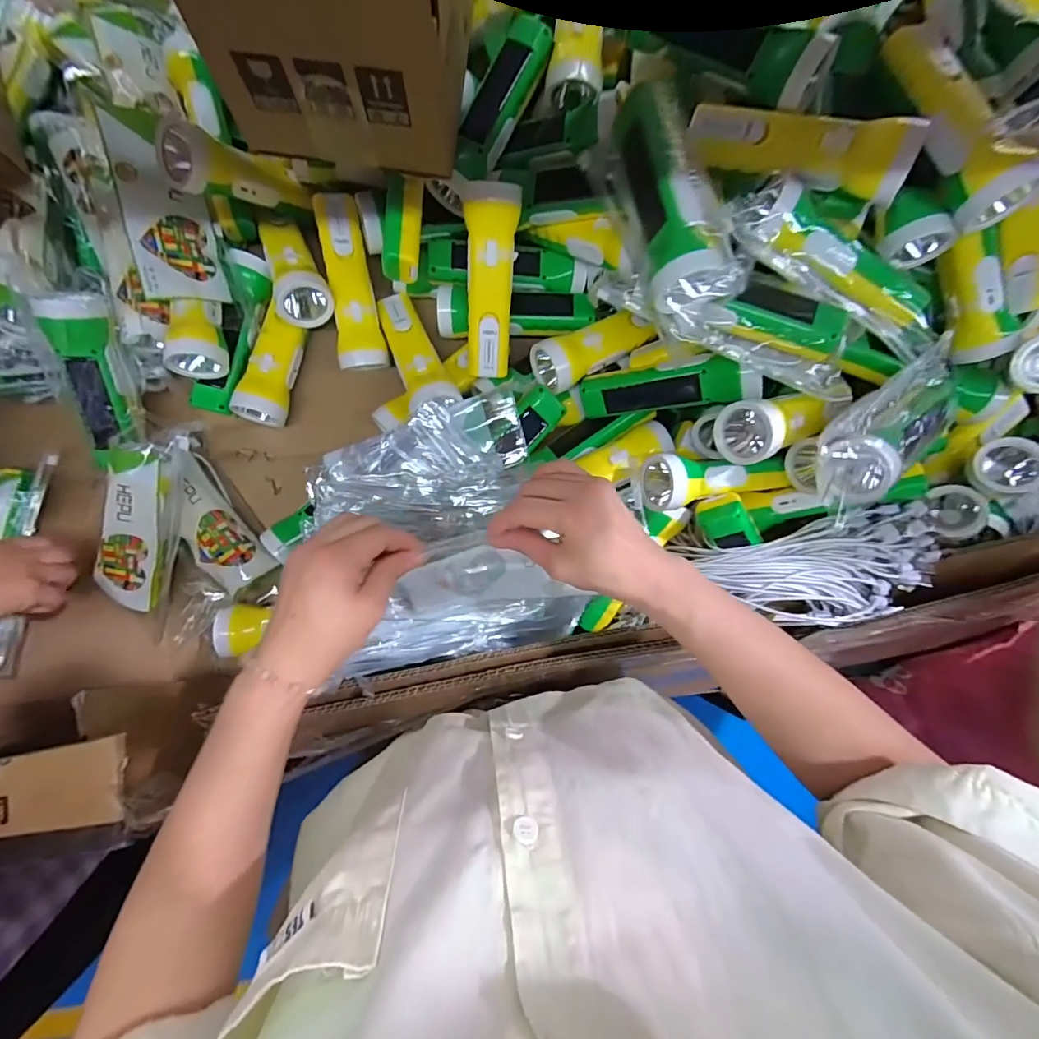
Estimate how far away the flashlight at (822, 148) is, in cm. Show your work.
Opposite edges: (688, 137), (919, 152)
Real size ≈ 18.1 cm
Apparent size = √((919 - 688)² + (152 - 137)²) = 231 px
Focal length ≈ 470 px
Depth = focal length × real size / apparent size = 470 × 18.1 / 231 = 36.8 cm
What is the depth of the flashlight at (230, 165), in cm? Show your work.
Opposite edges: (155, 136), (312, 209)
Real size ≈ 16.7 cm
Apparent size = √((312 - 155)² + (209 - 136)²) = 173 px
Depth = focal length × real size / apparent size = 470 × 16.7 / 173 = 45.4 cm
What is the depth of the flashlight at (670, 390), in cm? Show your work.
Opposite edges: (579, 398), (761, 375)
Real size ≈ 17.9 cm
Apparent size = √((761 - 579)² + (398 - 375)²) = 183 px
Depth = focal length × real size / apparent size = 470 × 17.9 / 183 = 46.0 cm
